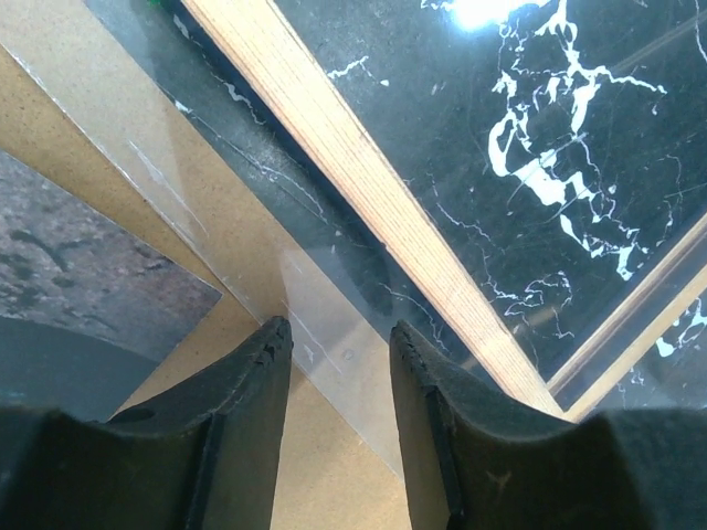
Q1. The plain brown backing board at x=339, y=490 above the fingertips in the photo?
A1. No.

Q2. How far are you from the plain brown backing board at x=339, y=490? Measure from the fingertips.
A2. Around 8.4 centimetres, I'd say.

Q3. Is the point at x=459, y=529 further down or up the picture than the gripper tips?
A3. The point at x=459, y=529 is further down in the picture.

